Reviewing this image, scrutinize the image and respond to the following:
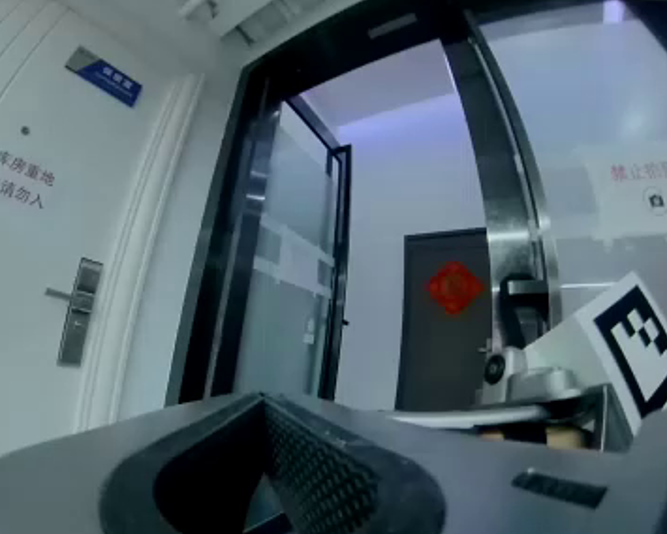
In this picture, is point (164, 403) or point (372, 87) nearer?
point (164, 403)

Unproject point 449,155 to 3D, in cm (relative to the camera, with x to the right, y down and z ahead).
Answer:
(186.7, -169.9, 431.3)

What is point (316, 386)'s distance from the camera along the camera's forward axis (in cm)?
147.3

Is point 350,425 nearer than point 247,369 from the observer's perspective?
Yes

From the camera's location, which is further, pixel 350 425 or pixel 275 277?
pixel 275 277

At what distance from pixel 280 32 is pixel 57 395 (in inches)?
79.05

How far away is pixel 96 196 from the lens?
66.8 cm

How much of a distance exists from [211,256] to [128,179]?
1.361 feet

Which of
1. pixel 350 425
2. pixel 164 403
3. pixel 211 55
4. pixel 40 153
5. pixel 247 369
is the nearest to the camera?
pixel 350 425

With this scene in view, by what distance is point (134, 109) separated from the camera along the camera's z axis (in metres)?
0.782

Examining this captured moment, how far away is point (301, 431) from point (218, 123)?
4.578 feet

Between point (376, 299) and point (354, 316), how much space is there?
38.6cm

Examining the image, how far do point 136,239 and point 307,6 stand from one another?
157.2 centimetres

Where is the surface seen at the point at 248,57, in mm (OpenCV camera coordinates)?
(-433, -1252, 1389)

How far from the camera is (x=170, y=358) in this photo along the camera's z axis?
86.2cm

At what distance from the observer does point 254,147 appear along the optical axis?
1.094m

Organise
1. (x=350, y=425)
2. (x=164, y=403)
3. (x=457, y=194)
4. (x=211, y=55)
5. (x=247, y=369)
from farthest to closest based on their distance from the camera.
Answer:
(x=457, y=194)
(x=211, y=55)
(x=247, y=369)
(x=164, y=403)
(x=350, y=425)

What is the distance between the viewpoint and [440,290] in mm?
3776

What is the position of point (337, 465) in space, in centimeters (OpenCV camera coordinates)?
(0.4, 5.5, 7.2)

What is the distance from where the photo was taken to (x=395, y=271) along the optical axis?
4.038 m

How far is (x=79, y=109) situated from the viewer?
593 millimetres

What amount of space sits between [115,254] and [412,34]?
5.416ft

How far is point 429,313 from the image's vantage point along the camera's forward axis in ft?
12.251
